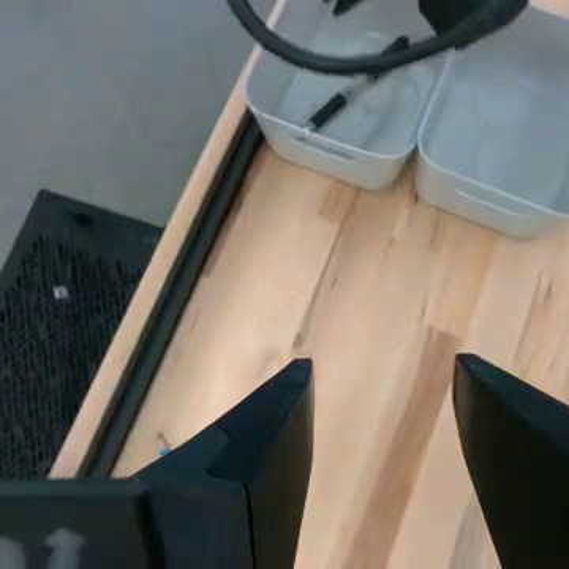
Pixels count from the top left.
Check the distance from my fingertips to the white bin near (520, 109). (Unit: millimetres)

The white bin near (520, 109) is 437 mm away.

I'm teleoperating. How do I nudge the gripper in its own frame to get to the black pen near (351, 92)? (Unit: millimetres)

Move 4 mm to the right, 65 mm up and 406 mm forward.

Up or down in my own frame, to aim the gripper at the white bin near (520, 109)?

Move the gripper up.

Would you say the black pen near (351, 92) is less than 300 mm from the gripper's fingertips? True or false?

false

